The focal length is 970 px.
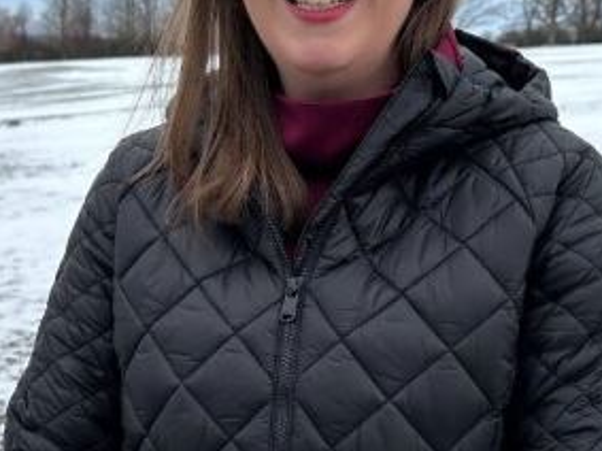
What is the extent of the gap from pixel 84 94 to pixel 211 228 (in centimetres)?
3780

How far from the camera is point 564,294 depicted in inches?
66.6

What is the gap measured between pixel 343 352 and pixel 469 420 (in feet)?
0.79

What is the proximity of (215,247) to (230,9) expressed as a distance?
50 cm

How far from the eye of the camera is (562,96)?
28425 mm

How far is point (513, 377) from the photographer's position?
1.72 meters

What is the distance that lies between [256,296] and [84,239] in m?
0.42

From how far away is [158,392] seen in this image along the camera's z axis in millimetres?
1808

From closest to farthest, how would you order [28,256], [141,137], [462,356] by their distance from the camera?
[462,356], [141,137], [28,256]

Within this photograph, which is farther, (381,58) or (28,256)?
(28,256)

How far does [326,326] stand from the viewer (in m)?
1.73

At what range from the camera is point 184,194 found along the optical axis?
6.13 ft

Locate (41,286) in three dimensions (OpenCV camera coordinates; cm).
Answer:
(-271, 63, 1013)

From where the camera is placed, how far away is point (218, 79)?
6.45 feet

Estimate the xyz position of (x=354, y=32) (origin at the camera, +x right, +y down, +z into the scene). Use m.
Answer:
(0.09, -0.34, 1.72)

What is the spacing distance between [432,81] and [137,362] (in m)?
0.76

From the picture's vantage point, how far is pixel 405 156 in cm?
179

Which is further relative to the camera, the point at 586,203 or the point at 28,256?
the point at 28,256

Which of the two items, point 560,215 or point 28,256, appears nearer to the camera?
point 560,215

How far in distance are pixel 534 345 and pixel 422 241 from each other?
0.26m

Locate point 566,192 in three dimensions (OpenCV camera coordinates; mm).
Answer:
(469, -60, 1744)

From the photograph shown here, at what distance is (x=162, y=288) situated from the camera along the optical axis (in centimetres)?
184

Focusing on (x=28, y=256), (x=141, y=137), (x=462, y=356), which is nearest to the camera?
(x=462, y=356)
